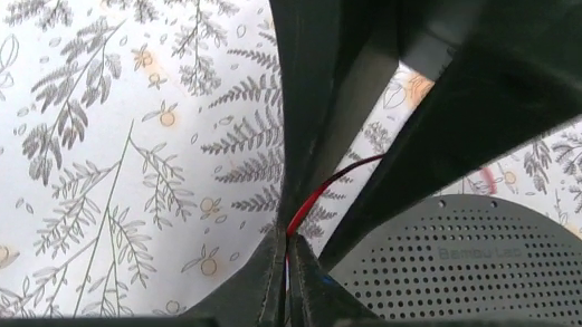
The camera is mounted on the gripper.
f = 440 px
- Relative to my fingertips, how far to the side is the black perforated spool?
A: right 8 cm
B: left 8 cm
- A
- Measured only along the gripper's pointing direction, how far away from the fingertips is the black perforated spool?
A: 5 cm
B: 2 cm
- B
